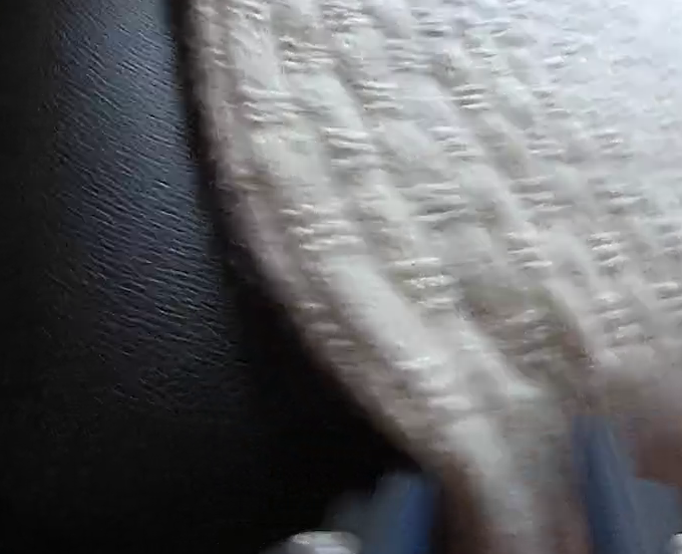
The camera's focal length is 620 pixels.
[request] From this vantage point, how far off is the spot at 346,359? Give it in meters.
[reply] Roughly 0.126 m.
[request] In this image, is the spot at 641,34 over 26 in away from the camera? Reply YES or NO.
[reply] NO
